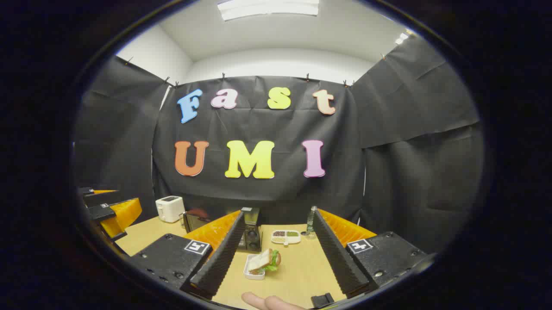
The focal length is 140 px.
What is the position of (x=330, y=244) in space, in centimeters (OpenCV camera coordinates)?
(4.0, 7.6, 8.2)

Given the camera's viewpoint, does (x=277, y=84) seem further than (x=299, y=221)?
Yes

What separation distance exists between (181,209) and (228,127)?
801mm

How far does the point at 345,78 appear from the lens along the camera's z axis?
124.6 cm

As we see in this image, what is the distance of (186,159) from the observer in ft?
3.096

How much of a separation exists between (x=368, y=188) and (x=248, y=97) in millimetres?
1320

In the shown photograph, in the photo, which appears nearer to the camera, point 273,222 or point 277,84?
point 273,222

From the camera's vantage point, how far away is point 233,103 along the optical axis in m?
1.066

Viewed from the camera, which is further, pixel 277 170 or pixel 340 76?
pixel 340 76

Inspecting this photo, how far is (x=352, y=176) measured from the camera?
0.999 m

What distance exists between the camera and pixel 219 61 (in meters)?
1.298

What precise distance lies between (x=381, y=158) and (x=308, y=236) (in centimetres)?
76.4

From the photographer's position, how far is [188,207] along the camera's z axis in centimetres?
85.5

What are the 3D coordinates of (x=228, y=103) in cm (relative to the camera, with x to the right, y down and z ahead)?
(-41.9, -53.3, 106.0)

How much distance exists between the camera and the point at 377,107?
2.659 ft

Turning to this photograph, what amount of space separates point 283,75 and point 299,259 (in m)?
1.653

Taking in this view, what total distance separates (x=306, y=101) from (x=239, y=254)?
51.47 inches

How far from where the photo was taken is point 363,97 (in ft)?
3.190

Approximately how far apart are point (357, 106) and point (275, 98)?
0.775m

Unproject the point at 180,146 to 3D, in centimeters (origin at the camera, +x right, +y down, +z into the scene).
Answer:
(-80.9, -10.6, 94.8)

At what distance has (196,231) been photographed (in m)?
0.085
